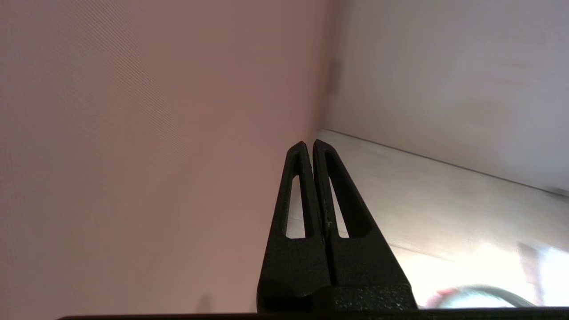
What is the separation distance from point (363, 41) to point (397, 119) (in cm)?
33.8

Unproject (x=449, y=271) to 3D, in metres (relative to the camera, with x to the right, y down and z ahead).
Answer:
(0.506, 0.331, 0.879)

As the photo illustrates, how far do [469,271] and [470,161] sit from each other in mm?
457

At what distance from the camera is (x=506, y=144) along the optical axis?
40.42 inches

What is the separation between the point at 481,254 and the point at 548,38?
650mm

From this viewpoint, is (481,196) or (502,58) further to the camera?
(481,196)

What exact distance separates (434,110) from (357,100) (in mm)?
278

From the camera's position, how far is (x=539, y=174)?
1.064 meters

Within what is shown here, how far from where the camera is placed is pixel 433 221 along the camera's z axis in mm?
995

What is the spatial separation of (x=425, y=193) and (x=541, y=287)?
41.2cm

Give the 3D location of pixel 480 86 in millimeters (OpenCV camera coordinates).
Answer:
(629, -251, 922)

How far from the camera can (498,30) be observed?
80.2 centimetres

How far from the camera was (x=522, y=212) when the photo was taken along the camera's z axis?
1.024m

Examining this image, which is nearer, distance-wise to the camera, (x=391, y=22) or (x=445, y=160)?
(x=391, y=22)

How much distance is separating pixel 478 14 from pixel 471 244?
699mm

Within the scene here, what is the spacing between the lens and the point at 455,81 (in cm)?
93.9

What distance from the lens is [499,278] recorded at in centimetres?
86.5

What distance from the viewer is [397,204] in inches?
40.97

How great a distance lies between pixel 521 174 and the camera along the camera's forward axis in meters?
1.090

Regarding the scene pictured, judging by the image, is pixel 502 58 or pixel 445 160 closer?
pixel 502 58

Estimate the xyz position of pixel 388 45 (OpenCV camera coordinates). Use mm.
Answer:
(336, -388, 937)
